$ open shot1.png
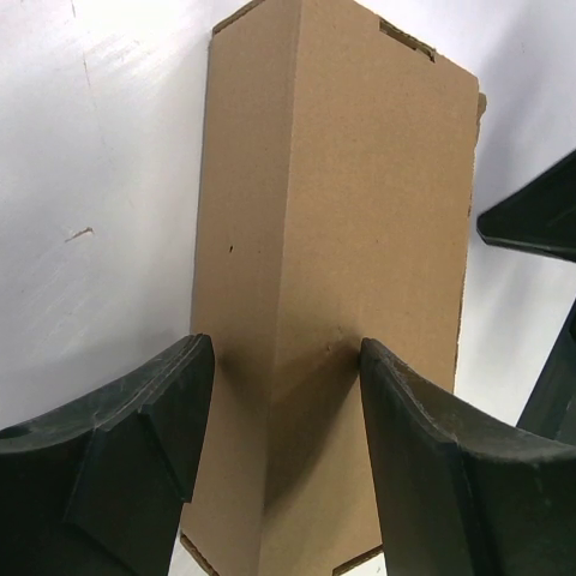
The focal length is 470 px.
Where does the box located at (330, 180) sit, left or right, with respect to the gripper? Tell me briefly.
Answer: It's right for the box located at (330, 180).
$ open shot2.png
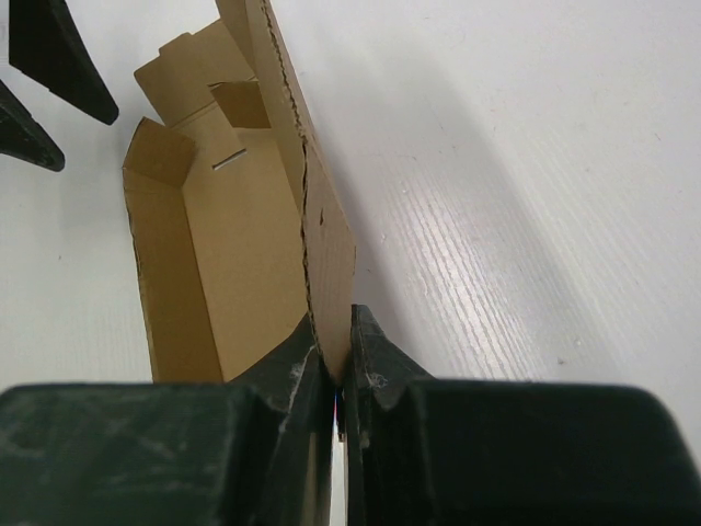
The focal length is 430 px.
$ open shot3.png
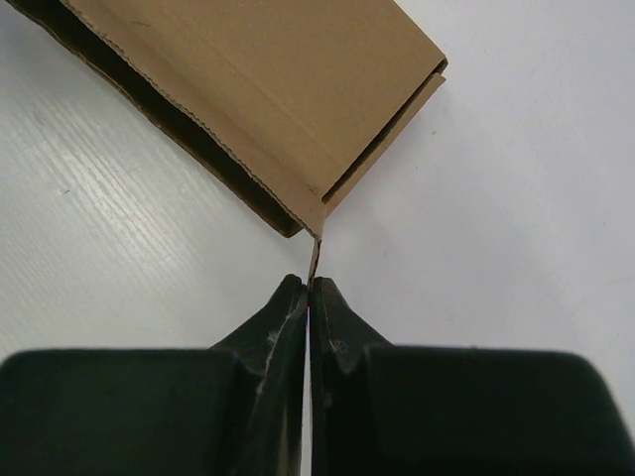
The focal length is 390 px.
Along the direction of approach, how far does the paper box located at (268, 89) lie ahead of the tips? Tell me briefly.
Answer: I'd say 8.3 centimeters.
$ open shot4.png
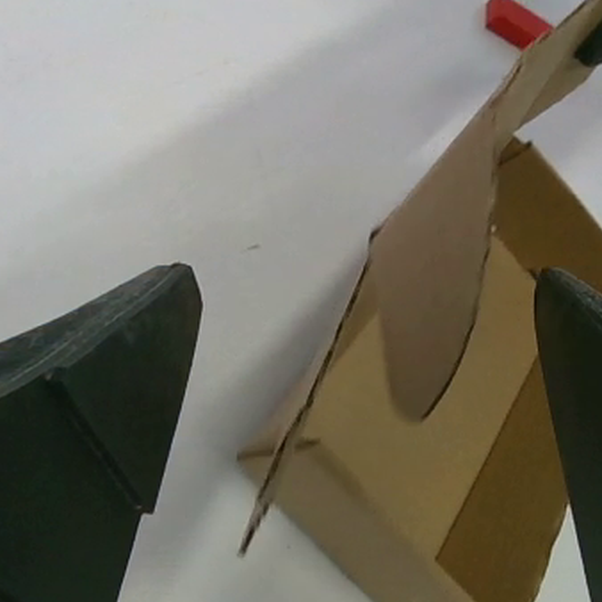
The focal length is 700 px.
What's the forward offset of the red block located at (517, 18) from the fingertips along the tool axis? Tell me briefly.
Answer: Around 31.6 centimeters forward.
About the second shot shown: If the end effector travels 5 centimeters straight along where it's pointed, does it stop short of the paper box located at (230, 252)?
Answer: yes
